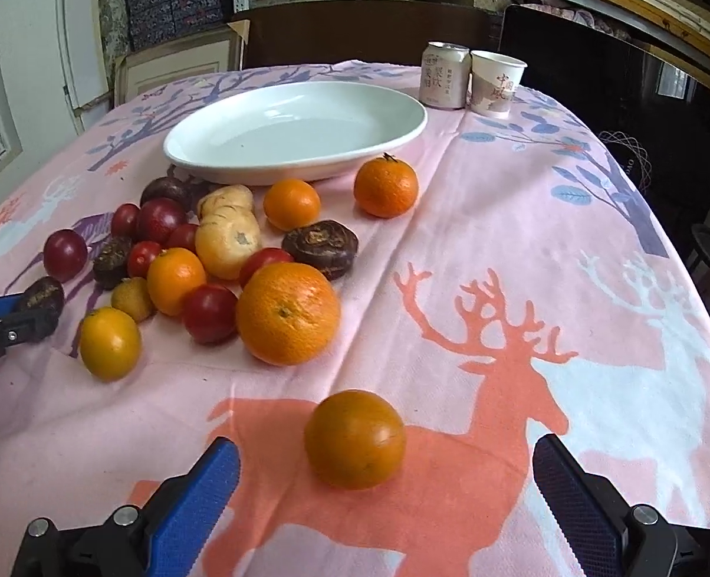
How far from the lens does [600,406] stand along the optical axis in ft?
0.471

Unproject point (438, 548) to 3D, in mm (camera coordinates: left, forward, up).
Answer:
(-30, 107, -96)

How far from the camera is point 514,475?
0.126m

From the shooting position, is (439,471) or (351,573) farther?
(439,471)

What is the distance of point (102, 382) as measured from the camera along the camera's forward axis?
0.528 ft

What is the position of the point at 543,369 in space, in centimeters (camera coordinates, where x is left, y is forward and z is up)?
(-9.5, 16.3, -3.9)

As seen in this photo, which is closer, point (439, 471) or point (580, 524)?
point (580, 524)

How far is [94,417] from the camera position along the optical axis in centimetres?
14.5

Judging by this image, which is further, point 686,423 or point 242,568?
point 686,423

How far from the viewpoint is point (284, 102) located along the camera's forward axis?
40.9 cm

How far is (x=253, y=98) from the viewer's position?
15.75 inches

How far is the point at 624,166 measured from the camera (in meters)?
0.943

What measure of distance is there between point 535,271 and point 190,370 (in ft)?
0.689

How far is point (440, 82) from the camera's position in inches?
16.08

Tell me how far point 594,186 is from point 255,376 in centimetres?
33.0

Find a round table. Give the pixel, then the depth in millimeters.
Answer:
[503,217], 246 millimeters

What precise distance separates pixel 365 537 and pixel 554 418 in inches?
3.99

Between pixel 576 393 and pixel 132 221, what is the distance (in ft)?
1.009
